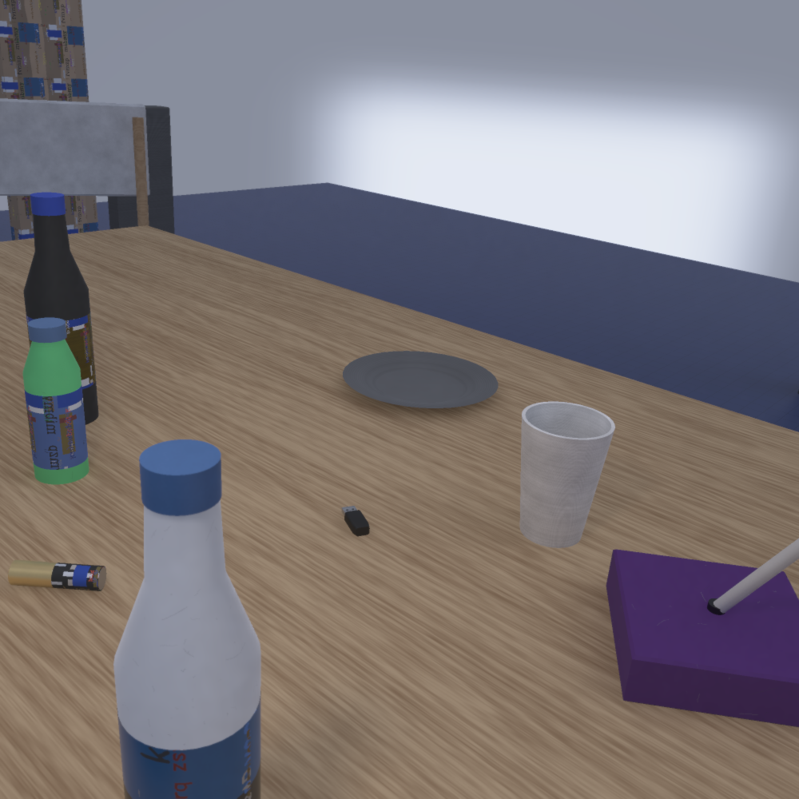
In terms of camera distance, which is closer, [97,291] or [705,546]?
[705,546]

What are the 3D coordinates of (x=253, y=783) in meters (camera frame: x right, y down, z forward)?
(-0.064, 0.170, 0.365)

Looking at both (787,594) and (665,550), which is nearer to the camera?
(787,594)

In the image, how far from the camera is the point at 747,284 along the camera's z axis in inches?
173.75

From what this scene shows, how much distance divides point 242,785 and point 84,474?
18.49 inches

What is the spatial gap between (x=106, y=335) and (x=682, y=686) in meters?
0.867

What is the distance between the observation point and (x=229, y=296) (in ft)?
4.358

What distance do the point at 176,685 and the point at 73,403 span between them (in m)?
0.464

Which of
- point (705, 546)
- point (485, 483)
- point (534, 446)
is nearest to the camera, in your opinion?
point (534, 446)

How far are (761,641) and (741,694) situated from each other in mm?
41

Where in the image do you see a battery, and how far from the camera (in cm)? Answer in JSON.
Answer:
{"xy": [57, 575], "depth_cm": 59.6}

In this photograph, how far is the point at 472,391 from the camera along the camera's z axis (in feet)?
3.247

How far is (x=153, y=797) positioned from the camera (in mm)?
342

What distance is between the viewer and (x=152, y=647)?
1.054 feet

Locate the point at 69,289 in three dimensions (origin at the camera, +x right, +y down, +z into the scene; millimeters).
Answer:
(-320, -107, 803)

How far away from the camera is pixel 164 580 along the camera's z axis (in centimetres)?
31.7

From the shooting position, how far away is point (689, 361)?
124.46 inches

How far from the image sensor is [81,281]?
818 mm
